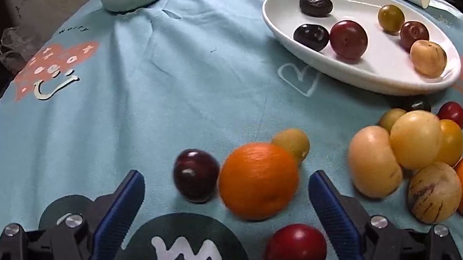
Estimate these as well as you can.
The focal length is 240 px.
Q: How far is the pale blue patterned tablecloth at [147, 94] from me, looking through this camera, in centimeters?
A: approximately 21.7 centimeters
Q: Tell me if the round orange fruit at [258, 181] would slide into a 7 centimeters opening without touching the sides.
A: yes
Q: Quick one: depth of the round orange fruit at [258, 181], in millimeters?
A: approximately 117 millimeters
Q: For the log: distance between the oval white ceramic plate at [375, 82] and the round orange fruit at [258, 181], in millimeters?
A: approximately 123 millimeters
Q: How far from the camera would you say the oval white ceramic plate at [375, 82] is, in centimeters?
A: approximately 16.1 centimeters
